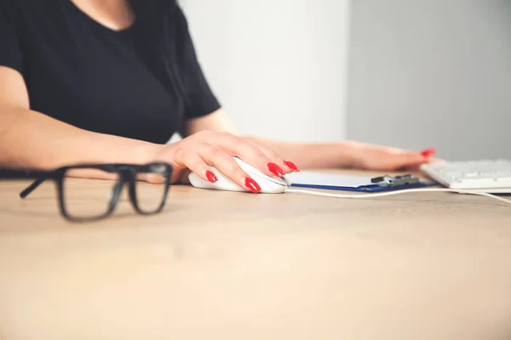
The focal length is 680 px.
Say whether the eyeglass lens at (88, 193) sits closer to the lens than the clipboard at (356, 182) does. Yes.
Say whether the white paper at (328, 179) sits closer to the lens than the computer mouse at (232, 186) does. No.
Say whether the surface at (103, 104) sits closer to the lens than the surface at (118, 260) does. No.
